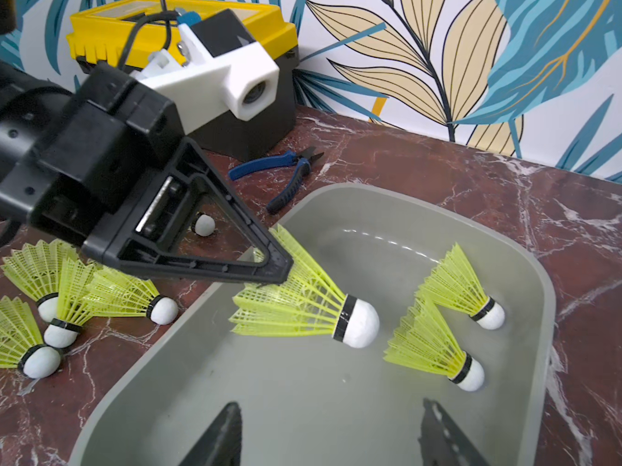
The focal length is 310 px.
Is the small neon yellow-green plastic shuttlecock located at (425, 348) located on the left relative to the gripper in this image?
No
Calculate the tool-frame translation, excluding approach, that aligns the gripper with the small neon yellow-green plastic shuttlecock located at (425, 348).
Right by 7.6 cm / down by 9.8 cm
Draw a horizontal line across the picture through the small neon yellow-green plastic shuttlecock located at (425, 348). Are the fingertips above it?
No
